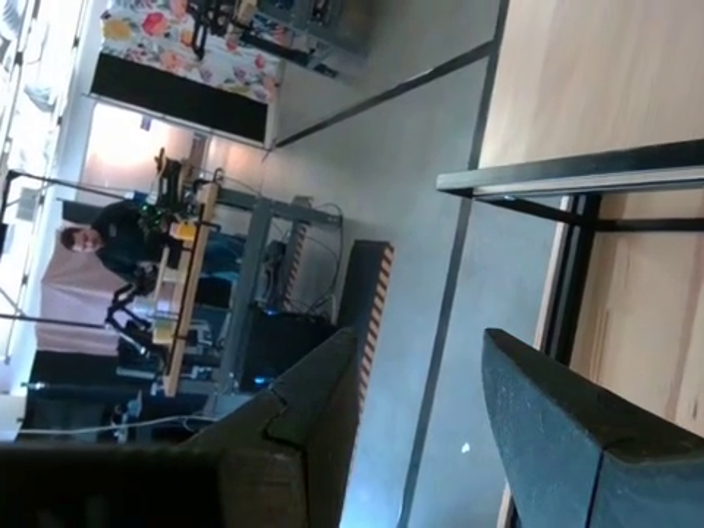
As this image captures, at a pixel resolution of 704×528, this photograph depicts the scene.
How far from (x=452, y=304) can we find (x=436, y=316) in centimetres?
11.5

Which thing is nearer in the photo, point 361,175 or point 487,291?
point 487,291

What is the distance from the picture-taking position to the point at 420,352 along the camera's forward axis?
2150 millimetres

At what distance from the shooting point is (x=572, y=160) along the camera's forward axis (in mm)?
224

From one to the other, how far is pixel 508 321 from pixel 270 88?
4858 mm

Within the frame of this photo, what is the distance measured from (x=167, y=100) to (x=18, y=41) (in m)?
1.246

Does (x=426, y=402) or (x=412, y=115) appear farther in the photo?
(x=412, y=115)

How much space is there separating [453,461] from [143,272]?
2355 mm

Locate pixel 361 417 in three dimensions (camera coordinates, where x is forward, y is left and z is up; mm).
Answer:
(2516, -54, -813)

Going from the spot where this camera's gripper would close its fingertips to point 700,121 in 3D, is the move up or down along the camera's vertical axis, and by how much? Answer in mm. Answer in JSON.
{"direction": "up", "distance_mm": 85}

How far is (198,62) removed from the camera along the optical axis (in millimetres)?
4929

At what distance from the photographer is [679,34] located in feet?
0.717

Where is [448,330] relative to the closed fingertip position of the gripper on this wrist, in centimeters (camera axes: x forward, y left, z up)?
(188.1, -39.1, -26.2)

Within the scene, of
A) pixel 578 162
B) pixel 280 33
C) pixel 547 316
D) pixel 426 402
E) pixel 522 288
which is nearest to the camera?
pixel 578 162

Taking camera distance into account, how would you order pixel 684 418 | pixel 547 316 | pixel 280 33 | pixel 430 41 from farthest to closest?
pixel 280 33 → pixel 430 41 → pixel 547 316 → pixel 684 418

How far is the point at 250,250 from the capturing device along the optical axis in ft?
10.197

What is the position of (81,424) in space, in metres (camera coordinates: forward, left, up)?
(3.149, 1.736, -1.034)

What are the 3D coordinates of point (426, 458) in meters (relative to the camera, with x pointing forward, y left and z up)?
(1.962, -0.312, -0.814)

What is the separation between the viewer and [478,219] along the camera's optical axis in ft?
6.383

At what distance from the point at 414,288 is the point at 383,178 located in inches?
32.54

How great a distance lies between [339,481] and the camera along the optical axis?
80 millimetres

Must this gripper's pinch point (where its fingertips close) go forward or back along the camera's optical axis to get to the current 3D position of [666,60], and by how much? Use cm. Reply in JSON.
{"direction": "forward", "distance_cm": 11.4}

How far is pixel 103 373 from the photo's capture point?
11.984 feet

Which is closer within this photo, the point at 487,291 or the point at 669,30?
the point at 669,30

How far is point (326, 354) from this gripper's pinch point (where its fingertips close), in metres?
0.030

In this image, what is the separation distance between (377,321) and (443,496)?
0.977m

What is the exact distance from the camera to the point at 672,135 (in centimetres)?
21.3
